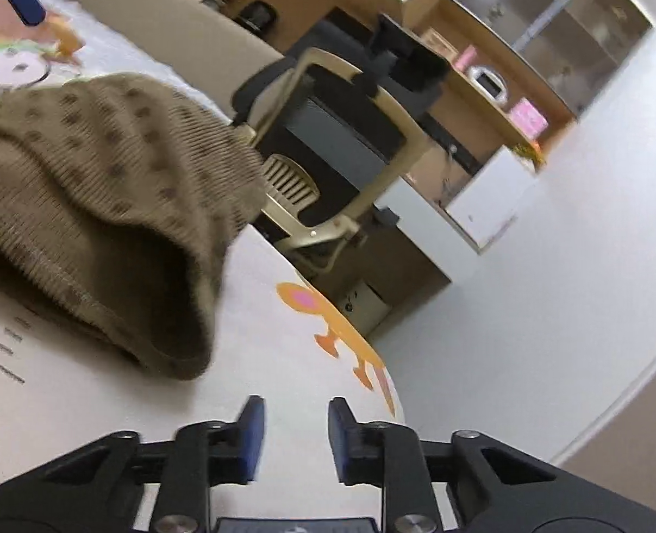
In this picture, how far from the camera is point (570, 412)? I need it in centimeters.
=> 59.6 cm.
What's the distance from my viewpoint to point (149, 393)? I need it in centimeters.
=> 17.4 cm.
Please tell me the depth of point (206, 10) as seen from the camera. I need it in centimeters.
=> 144.1 cm.
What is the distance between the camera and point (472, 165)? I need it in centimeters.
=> 195.2 cm.
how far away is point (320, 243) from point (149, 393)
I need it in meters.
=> 0.995 m.
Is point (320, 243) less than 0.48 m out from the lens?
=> No.
